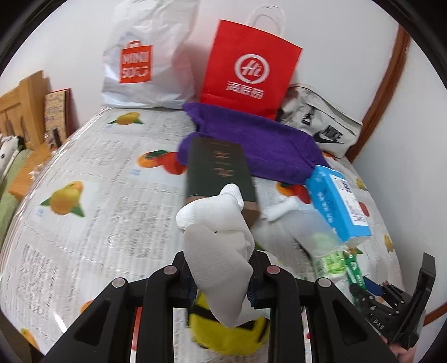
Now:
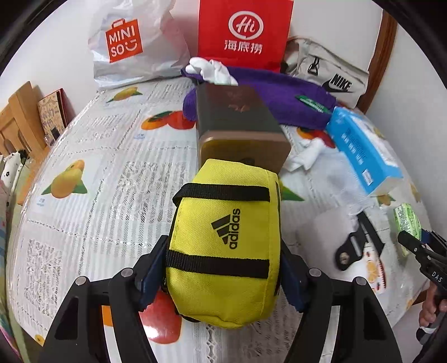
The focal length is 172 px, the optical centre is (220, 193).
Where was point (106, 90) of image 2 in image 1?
[111, 108]
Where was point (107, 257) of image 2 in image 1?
[99, 278]
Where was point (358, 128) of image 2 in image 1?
[334, 188]
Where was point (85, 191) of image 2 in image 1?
[82, 215]
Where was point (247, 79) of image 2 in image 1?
[241, 123]
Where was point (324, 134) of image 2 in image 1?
[303, 188]
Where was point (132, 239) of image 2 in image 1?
[121, 268]
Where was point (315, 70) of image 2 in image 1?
[308, 120]
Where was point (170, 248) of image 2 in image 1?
hidden
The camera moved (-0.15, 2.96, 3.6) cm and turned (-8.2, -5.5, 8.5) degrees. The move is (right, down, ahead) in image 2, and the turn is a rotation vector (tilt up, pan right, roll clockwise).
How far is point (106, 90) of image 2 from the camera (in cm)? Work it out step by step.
Match in image 1: (111, 108)
Lens distortion: too large to triangulate
Depth ≈ 31.0 cm
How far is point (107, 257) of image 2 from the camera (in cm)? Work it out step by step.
Match in image 1: (99, 278)
Lens distortion: too large to triangulate
Depth ≈ 12.1 cm
